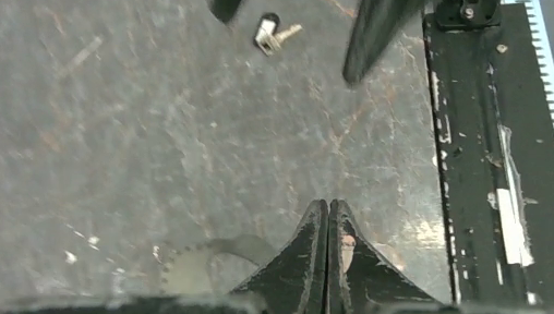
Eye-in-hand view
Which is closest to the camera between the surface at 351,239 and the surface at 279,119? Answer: The surface at 351,239.
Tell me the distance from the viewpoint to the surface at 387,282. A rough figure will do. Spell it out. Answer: Eighty-four millimetres.
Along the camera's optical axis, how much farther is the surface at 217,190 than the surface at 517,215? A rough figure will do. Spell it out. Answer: Sixty-four millimetres.
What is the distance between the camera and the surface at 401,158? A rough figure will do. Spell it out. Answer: Four hundred forty-nine millimetres.
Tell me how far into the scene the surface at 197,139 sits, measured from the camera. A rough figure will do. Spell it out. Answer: Four hundred ninety-six millimetres.
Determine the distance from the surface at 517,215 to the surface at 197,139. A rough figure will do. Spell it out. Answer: Three hundred nineteen millimetres.
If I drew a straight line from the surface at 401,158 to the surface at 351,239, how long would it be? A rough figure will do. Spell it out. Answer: Three hundred fifty-five millimetres.
